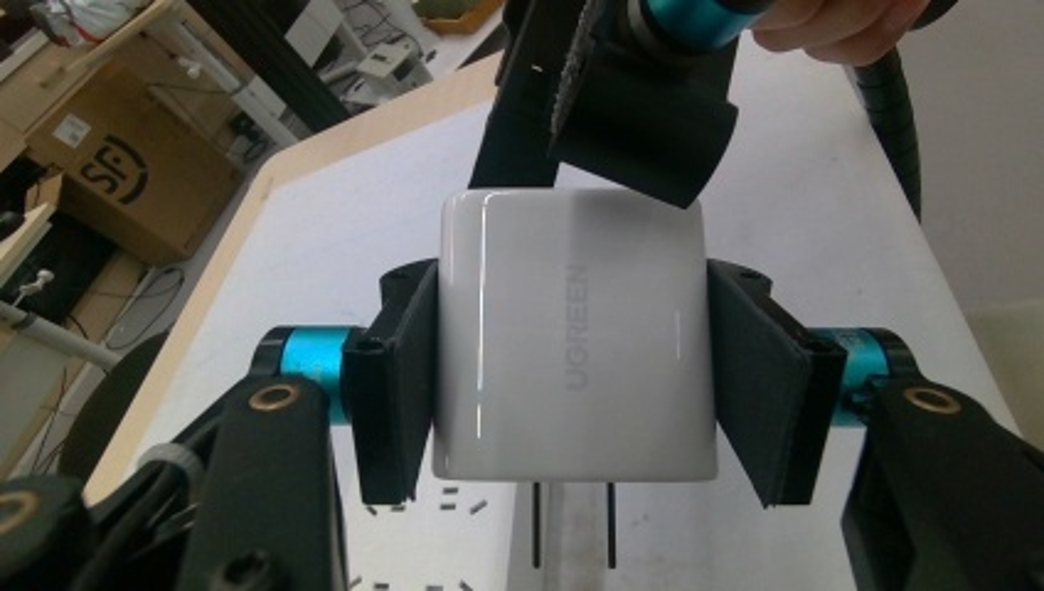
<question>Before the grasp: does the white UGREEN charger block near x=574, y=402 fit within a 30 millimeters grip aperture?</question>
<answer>no</answer>
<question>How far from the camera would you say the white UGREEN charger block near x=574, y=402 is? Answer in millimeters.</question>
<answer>Roughly 90 millimeters from the viewpoint.</answer>
